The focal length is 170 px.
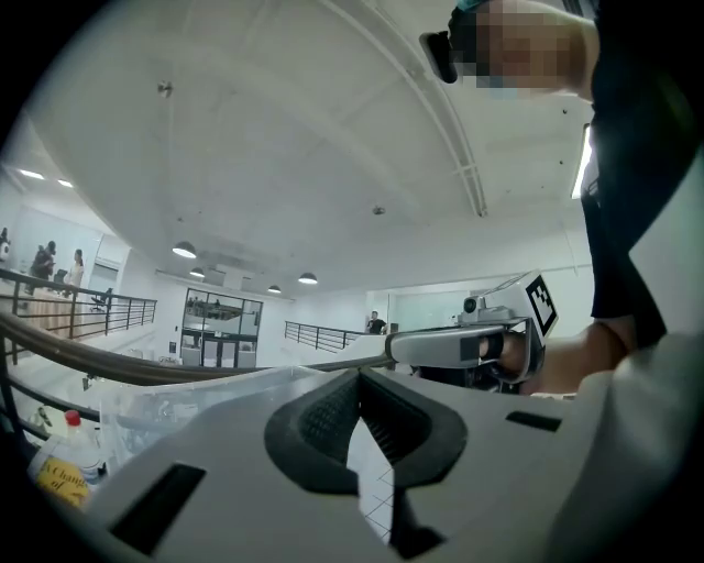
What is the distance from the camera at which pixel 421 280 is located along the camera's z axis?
3484 mm

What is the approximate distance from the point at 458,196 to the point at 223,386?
12.284 ft

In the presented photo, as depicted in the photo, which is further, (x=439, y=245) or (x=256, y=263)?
(x=256, y=263)

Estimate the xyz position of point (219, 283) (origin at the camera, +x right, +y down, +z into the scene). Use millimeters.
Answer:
(-5280, -64, 5482)

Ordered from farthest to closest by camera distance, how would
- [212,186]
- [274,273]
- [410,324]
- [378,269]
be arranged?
[274,273] → [410,324] → [378,269] → [212,186]

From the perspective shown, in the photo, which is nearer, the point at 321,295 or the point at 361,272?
the point at 361,272

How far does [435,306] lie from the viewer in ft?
16.242

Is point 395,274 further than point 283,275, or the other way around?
point 283,275

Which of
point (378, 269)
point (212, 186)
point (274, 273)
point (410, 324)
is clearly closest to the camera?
point (212, 186)

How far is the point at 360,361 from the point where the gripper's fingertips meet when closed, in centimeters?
91.3

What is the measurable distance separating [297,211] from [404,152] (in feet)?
8.211

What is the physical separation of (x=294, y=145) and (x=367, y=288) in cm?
354.4

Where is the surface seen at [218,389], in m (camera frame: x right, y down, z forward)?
(-0.363, 0.281, 0.326)

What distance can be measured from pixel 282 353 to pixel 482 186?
328.59 inches

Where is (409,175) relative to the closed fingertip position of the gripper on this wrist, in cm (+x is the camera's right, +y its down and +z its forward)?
(90.7, -186.4, 227.3)

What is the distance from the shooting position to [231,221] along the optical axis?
3596mm

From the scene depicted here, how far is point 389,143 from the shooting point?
188.4cm

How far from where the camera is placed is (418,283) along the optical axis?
11.560 ft

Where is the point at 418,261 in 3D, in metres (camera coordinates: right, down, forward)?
(1.441, -0.531, 3.572)

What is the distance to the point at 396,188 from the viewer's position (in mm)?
2675

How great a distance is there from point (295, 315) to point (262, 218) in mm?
4542

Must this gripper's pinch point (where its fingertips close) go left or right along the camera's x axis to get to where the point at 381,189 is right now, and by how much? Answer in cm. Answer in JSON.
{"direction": "right", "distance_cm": 48.3}

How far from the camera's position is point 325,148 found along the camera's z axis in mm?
2052

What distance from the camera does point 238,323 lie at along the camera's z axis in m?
6.004

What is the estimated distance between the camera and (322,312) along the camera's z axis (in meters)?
5.931

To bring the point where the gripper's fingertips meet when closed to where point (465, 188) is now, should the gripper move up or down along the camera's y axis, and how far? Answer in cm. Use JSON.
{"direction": "up", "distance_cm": 160.6}

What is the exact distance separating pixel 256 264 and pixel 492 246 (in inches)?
282.71
